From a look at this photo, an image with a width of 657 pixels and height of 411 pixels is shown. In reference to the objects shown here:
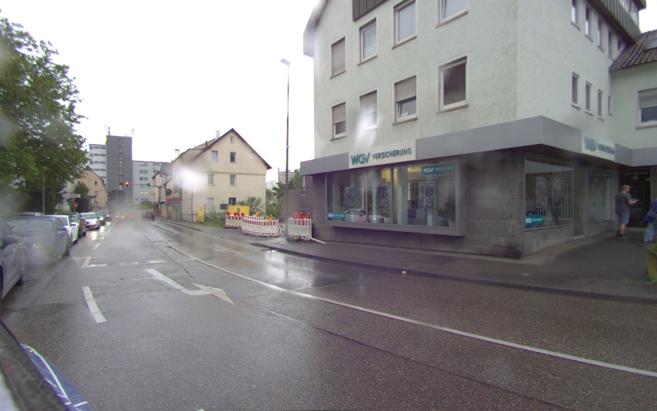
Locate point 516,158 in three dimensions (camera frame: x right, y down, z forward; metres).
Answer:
(5.20, -1.21, 9.19)

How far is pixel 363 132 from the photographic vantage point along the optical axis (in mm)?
13946

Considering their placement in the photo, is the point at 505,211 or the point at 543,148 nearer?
the point at 543,148

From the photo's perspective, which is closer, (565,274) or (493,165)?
(565,274)

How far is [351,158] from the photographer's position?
13644mm

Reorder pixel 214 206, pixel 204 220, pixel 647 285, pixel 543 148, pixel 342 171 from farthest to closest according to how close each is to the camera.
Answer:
1. pixel 214 206
2. pixel 204 220
3. pixel 342 171
4. pixel 543 148
5. pixel 647 285

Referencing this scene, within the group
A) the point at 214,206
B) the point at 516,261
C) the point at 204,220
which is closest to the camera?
the point at 516,261

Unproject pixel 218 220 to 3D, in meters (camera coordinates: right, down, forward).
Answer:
(-11.40, 1.69, 37.02)

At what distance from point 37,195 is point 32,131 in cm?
1187

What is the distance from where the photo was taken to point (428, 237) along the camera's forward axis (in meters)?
11.5

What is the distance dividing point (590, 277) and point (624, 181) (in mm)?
10662

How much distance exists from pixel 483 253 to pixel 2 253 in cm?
1074

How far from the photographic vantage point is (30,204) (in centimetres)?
3197

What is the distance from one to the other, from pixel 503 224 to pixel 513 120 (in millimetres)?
2771

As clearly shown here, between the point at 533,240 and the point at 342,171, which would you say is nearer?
the point at 533,240

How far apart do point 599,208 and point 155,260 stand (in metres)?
18.1

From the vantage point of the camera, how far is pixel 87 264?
1031 centimetres

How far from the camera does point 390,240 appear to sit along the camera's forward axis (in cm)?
1287

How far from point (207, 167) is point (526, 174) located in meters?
38.8

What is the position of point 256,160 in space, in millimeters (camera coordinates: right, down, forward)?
(-8978, -5781, 45775)

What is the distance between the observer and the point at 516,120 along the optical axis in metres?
9.21

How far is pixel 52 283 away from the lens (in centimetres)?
743

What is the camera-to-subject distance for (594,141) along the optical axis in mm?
10322
